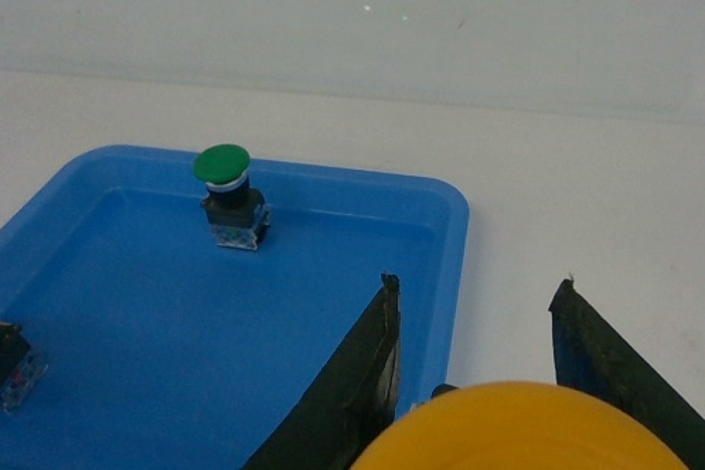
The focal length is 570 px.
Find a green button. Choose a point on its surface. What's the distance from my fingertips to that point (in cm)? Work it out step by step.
Where the fingertips would meet: at (471, 308), depth ~ 10.1 cm
Green button: at (218, 164), depth ~ 37.8 cm
Forward = object depth - fingertip depth = 37.8 - 10.1 = 27.7 cm
Right of the fingertips ~ -14.3 cm
Down from the fingertips ~ -3.3 cm
Total distance = sqrt(forward**2 + right**2 + down**2) = sqrt(27.7**2 + (-14.3)**2 + (-3.3)**2) = 31.3 cm
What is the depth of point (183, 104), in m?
0.577
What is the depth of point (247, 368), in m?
0.346
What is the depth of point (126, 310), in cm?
38.0
